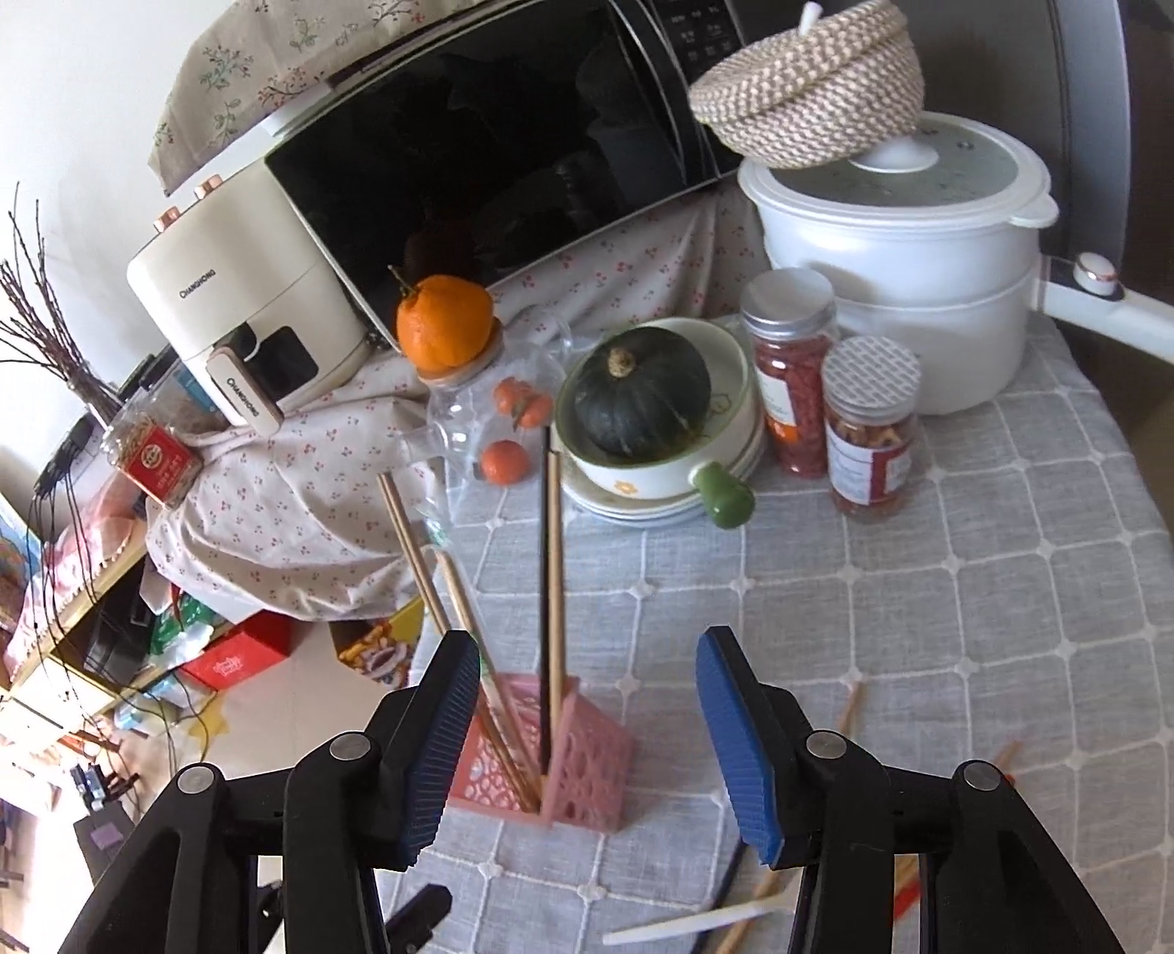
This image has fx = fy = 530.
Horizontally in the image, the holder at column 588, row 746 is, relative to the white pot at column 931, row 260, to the left.
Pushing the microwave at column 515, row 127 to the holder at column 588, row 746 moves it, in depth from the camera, closer
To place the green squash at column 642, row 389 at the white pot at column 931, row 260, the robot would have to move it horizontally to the right in the image.
